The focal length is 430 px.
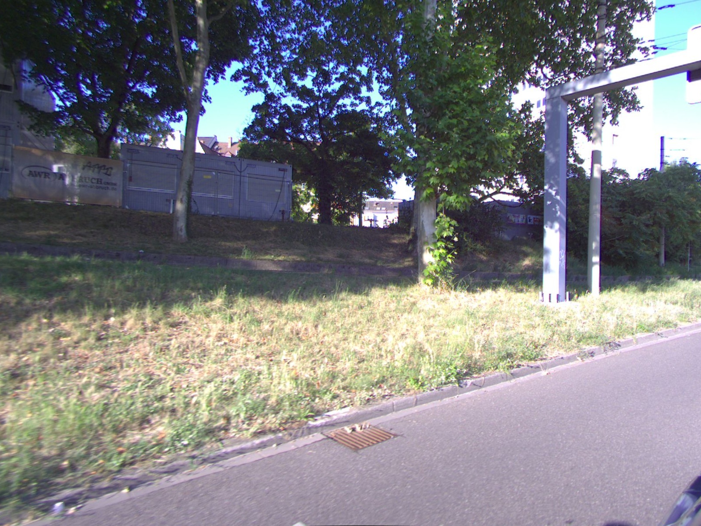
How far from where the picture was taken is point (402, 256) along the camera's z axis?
19690 mm

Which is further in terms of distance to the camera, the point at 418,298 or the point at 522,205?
the point at 522,205

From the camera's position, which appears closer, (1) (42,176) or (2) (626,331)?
(2) (626,331)

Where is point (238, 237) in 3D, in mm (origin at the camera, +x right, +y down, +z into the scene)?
(-4376, -964, 17154)

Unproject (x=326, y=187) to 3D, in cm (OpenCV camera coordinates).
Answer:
(-122, -366, 2201)

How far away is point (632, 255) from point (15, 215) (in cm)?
2989

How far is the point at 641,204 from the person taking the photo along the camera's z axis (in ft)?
89.5

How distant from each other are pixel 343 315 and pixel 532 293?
670cm

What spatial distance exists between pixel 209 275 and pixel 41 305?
320 centimetres

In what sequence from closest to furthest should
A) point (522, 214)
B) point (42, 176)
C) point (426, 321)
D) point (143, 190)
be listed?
point (426, 321), point (42, 176), point (143, 190), point (522, 214)

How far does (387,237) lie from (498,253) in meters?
6.66

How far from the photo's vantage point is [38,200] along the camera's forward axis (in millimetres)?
15694

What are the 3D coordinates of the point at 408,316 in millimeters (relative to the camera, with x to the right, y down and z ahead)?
(1104, 984, 8256)

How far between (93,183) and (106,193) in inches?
23.2

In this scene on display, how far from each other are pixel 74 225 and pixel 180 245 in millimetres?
3473

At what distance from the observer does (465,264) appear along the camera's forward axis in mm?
19416

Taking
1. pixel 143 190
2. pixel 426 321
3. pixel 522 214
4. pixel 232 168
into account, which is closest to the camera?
pixel 426 321

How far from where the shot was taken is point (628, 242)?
83.3 ft

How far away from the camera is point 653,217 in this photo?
30970mm

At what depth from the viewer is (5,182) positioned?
1635cm

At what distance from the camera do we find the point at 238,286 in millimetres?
8985

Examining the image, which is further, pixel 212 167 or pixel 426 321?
pixel 212 167

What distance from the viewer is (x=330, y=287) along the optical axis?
10061 mm
